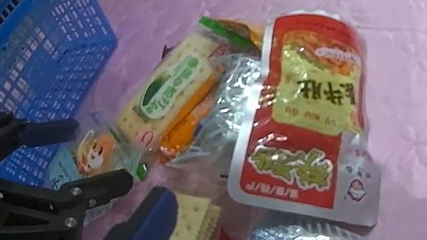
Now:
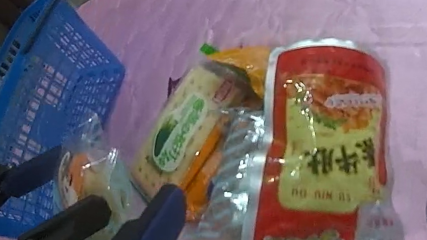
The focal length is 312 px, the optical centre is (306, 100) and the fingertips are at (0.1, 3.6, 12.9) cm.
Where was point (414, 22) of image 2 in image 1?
[389, 14]
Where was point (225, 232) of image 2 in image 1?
[216, 148]
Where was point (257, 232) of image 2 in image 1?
[251, 142]
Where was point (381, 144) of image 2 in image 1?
[359, 95]
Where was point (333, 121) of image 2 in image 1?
[321, 65]
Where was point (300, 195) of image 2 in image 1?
[292, 112]
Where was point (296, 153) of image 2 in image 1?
[289, 82]
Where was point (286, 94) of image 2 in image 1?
[282, 43]
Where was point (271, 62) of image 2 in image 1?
[269, 23]
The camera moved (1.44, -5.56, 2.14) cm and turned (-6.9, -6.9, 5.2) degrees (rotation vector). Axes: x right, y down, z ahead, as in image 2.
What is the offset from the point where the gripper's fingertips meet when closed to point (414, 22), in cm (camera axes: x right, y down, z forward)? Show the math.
Match in image 1: (389, 14)
Lens distortion: significant, but it mostly cancels in the depth
Without the rotation = (389, 14) rotated by (6.9, 6.9, -5.2) degrees = (425, -42)
Disparity in y = -42 - 22 = -64 px
Pixels from centre = -42 - 100 = -142 px
Depth = (focal length * move down - pixels from centre * move ahead) / disparity = (312 * (-5.56) - (-142) * 2.14) / (-64) = (-1734.72 - (-303.88)) / (-64) = -1430.84 / (-64) = 22.4 cm
Right of the camera ~ 8.3 cm
Down from the camera ~ -6.0 cm
Offset = (right, down, depth) - fingertips = (8.3, -6.0, 22.4) - (0.1, 3.6, 12.9) = (8.2, -9.6, 9.5) cm
Between the fingers? no
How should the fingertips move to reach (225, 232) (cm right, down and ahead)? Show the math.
Match in image 1: (216, 148)
Lens distortion: significant, but it mostly cancels in the depth
Without the rotation = (216, 148) rotated by (6.9, 6.9, -5.2) degrees = (259, 115)
Disparity in y = 115 - 232 = -117 px
Pixels from centre = 115 - 100 = 15 px
Depth = (focal length * move down - pixels from centre * move ahead) / disparity = (312 * (-5.56) - 15 * 2.14) / (-117) = (-1734.72 - 32.1) / (-117) = -1766.82 / (-117) = 15.1 cm
Right of the camera ~ -4.2 cm
Down from the camera ~ 6.9 cm
Offset = (right, down, depth) - fingertips = (-4.2, 6.9, 15.1) - (0.1, 3.6, 12.9) = (-4.3, 3.3, 2.2) cm
Between the fingers? no
